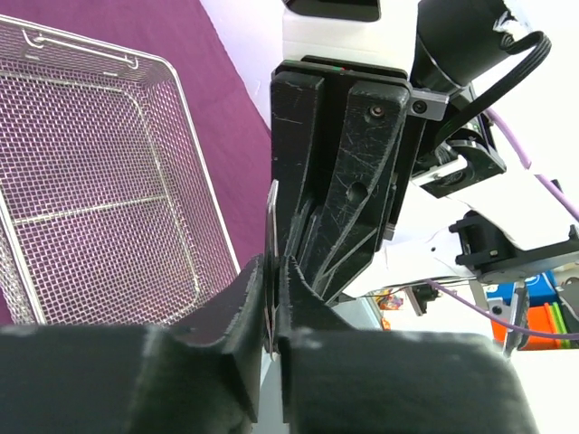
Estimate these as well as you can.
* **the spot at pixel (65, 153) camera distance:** 39.2 centimetres
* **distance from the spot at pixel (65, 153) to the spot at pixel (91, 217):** 7.6 centimetres
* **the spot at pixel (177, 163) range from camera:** 49.9 centimetres
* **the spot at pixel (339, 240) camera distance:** 15.7 centimetres
